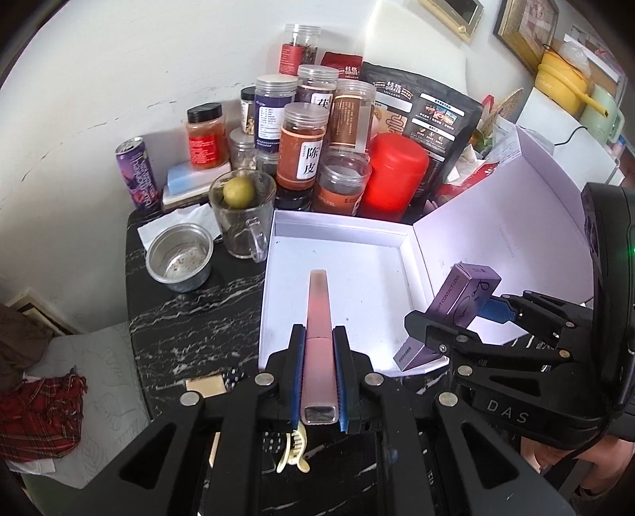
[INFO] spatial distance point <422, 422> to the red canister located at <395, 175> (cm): 35.4
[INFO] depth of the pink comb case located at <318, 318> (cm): 12.3
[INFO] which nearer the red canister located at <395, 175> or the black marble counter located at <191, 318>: black marble counter
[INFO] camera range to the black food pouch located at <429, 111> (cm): 33.8
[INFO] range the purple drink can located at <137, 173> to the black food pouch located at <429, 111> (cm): 51.6
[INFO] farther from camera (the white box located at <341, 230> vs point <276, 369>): white box located at <341, 230>
